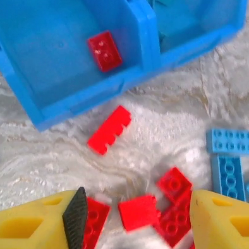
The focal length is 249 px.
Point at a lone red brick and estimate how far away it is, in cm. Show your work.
Position in the image: (109, 130)
Edges: (93, 150), (128, 110)
Size in the image = sqrt((128 - 93)**2 + (150 - 110)**2) = 53 px
Physical size ~ 6.5 cm
Depth = focal length * physical size / size in the image = 249 * 6.5 / 53 = 30.5 cm
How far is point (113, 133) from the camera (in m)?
0.298
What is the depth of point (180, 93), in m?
0.362
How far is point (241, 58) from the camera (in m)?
0.396
